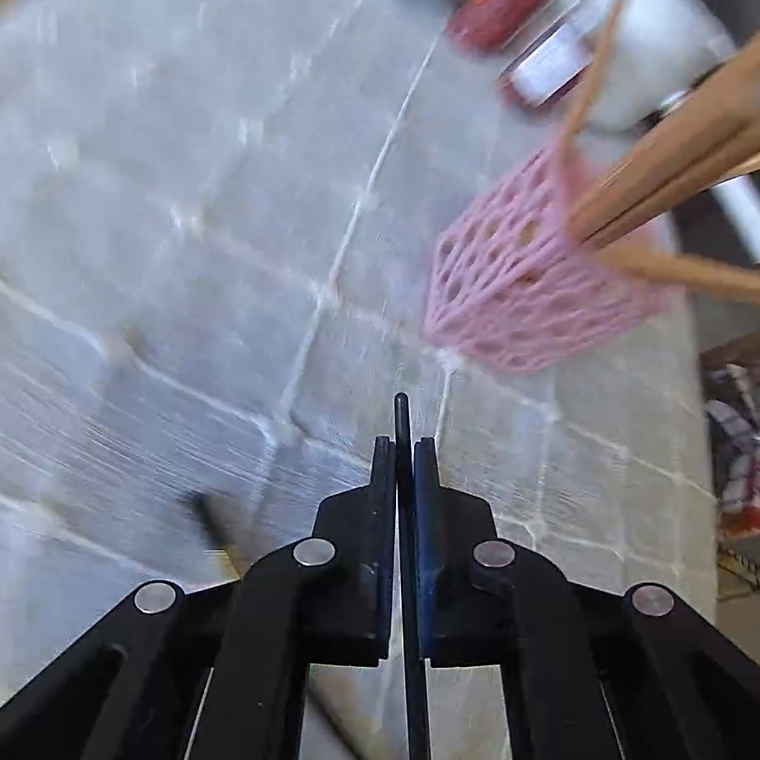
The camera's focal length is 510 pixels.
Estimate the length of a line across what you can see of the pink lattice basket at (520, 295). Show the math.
Real span ≈ 9.0 cm
Opposite edges: (473, 202), (575, 350)
Span in the image = √((575 − 473)² + (350 − 202)²) = 180 px
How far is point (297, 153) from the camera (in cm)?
26.4
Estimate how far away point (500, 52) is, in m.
0.43
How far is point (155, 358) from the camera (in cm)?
18.3
